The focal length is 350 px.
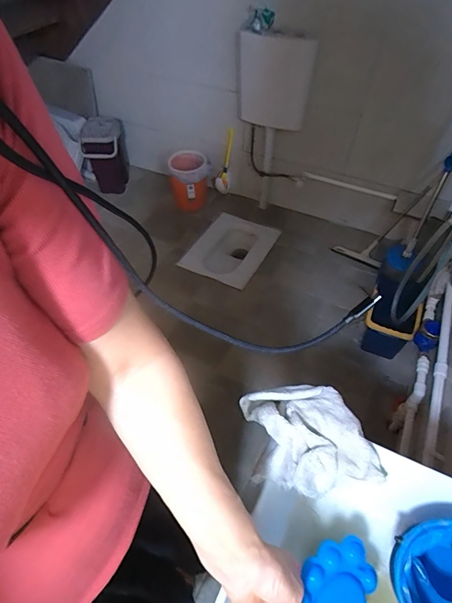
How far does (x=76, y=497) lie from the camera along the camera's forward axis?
322 mm

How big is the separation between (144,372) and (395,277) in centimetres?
159.2

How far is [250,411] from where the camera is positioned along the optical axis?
0.53 m

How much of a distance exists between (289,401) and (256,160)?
1.72m

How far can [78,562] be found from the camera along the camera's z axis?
1.071ft

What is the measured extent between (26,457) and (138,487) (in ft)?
0.66

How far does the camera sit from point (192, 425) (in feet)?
1.04

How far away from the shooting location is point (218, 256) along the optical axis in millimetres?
2093

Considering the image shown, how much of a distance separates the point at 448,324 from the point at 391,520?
0.89 metres

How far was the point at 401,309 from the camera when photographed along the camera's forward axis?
5.212ft

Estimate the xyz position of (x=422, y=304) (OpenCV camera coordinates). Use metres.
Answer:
(0.776, 0.013, 1.410)

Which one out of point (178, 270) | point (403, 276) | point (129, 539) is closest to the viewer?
point (129, 539)

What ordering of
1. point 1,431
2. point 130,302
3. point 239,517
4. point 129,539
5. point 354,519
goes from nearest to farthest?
point 1,431 → point 130,302 → point 239,517 → point 129,539 → point 354,519

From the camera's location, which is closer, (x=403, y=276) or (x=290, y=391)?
(x=290, y=391)

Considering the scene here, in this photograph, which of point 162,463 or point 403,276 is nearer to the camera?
point 162,463

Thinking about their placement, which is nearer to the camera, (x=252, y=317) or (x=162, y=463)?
(x=162, y=463)

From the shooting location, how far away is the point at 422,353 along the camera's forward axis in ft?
4.05

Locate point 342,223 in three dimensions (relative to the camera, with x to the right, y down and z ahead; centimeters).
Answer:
(65.6, -43.7, 202.0)

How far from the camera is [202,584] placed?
1.03 metres

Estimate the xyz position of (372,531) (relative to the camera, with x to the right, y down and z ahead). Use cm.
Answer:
(21.5, 33.9, 50.7)

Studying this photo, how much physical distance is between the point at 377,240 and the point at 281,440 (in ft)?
5.33

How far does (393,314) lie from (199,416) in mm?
1537

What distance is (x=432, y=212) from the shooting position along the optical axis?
160.0 centimetres
